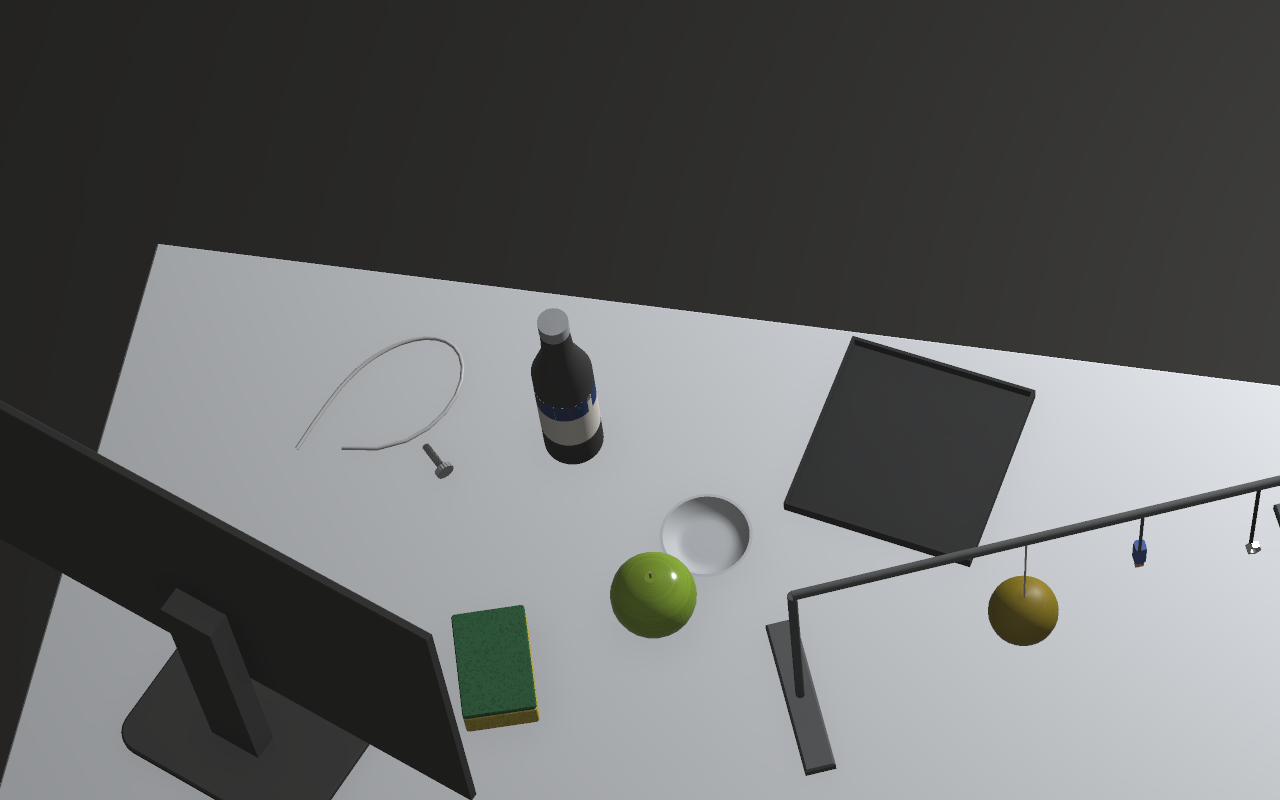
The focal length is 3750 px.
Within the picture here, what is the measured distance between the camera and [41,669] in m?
3.68

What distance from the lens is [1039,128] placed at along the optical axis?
16.320 ft

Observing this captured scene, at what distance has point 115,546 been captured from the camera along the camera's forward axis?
340.1cm

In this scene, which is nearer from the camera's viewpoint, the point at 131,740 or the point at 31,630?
the point at 131,740

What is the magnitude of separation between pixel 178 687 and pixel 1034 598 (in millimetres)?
833

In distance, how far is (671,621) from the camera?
3.60 meters

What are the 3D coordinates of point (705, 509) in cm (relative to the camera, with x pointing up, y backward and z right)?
(-10.8, -370.0, 6.5)

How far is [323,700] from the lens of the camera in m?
3.43

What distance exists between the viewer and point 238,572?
128.36 inches

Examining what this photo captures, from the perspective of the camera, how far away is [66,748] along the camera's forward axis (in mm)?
3633

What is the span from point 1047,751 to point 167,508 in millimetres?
891

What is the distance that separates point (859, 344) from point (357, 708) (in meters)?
0.70

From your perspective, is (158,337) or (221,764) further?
(158,337)

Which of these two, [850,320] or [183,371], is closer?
[183,371]

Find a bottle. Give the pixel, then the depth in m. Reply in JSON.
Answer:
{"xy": [565, 393], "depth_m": 3.622}

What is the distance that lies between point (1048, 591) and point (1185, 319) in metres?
1.35

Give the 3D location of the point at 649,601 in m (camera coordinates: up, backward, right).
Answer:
(-0.192, -3.584, 0.009)

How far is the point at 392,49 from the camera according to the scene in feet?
16.77
